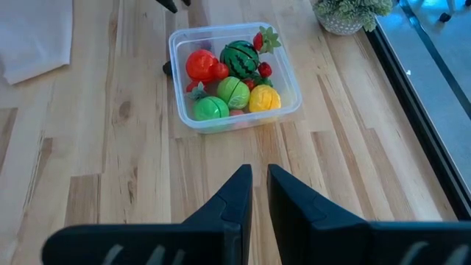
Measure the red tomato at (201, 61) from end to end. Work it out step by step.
Physical size ≈ 5.5 cm
Opposite edges: (197, 80), (204, 50)
Apparent size = sqrt((204 - 197)^2 + (80 - 50)^2) = 31 px
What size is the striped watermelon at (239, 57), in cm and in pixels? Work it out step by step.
Physical size ≈ 6.4 cm
Opposite edges: (229, 43), (251, 75)
Apparent size = sqrt((251 - 229)^2 + (75 - 43)^2) = 39 px
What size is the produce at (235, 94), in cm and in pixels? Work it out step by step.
Physical size ≈ 5.5 cm
Opposite edges: (222, 80), (246, 105)
Apparent size = sqrt((246 - 222)^2 + (105 - 80)^2) = 35 px
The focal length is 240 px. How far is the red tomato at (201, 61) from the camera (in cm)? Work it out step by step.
Distance from the camera = focal length * physical size / apparent size = 240 * 5.5 / 31 = 42.6 cm
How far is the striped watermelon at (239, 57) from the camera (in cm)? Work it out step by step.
Distance from the camera = focal length * physical size / apparent size = 240 * 6.4 / 39 = 39.4 cm
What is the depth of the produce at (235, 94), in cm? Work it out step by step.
Distance from the camera = focal length * physical size / apparent size = 240 * 5.5 / 35 = 37.7 cm
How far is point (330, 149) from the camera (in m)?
0.40
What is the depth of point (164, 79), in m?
0.43
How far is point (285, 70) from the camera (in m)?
0.38
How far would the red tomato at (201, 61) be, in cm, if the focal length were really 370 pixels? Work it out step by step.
Distance from the camera = focal length * physical size / apparent size = 370 * 5.5 / 31 = 65.6 cm
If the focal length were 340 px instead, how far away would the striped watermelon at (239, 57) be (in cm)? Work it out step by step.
Distance from the camera = focal length * physical size / apparent size = 340 * 6.4 / 39 = 55.8 cm
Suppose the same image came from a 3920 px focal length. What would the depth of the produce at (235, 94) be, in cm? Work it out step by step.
Distance from the camera = focal length * physical size / apparent size = 3920 * 5.5 / 35 = 616.0 cm
